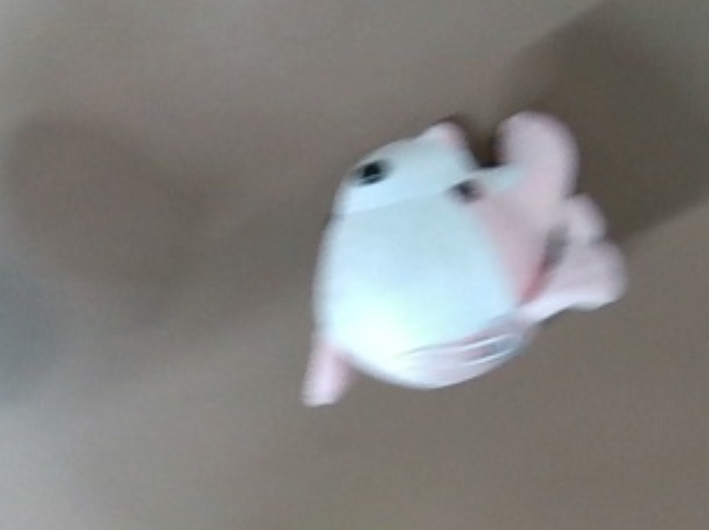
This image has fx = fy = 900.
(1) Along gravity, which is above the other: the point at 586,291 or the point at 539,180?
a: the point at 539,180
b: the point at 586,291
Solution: b
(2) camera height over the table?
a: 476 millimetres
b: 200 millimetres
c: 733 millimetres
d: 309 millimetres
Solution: a
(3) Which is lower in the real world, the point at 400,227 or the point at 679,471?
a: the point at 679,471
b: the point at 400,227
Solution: a
